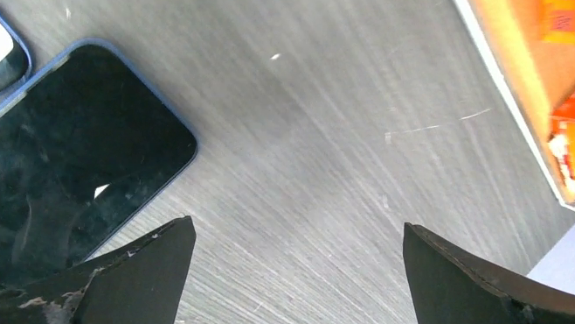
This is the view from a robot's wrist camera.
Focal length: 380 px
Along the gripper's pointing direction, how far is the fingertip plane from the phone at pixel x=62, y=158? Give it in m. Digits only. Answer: 0.031
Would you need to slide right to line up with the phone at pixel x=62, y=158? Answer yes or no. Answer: No.
